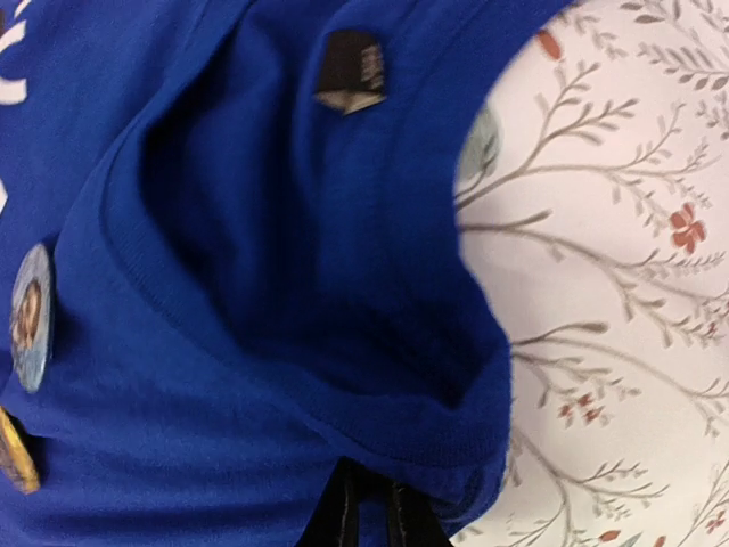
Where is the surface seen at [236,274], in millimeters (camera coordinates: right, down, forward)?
(-32, 1, 91)

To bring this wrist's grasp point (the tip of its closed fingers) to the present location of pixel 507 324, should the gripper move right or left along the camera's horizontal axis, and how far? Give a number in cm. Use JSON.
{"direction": "right", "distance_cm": 3.3}

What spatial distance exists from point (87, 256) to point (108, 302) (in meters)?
0.015

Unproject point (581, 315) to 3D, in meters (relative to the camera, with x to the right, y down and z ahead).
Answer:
(0.054, 0.011, 0.088)

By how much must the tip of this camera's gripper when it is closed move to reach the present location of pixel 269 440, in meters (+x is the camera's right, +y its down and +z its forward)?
(-0.027, -0.007, 0.002)

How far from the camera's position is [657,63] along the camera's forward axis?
7.9cm

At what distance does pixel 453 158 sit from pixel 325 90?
34mm

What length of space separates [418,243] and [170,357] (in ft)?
0.233

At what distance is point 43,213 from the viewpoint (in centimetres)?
9.6

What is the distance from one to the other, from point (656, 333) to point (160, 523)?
16.7 cm

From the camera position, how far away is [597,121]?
83 millimetres

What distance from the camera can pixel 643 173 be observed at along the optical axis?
0.272ft

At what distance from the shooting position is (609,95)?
3.21 inches

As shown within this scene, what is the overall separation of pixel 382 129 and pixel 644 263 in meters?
0.077

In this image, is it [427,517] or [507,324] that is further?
[507,324]

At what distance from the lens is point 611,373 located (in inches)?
3.48

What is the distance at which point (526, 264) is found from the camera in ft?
0.287

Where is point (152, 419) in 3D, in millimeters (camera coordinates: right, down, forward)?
(-62, 43, 95)

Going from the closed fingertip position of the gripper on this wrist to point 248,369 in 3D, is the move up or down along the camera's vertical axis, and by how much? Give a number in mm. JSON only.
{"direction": "up", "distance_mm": 28}

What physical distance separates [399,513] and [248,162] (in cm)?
8.4

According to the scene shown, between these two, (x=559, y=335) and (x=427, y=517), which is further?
(x=559, y=335)

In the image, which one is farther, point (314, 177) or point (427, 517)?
point (314, 177)

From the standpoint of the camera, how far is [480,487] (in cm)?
8.9

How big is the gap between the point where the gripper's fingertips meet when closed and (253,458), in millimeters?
33

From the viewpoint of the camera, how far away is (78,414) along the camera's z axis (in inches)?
3.67
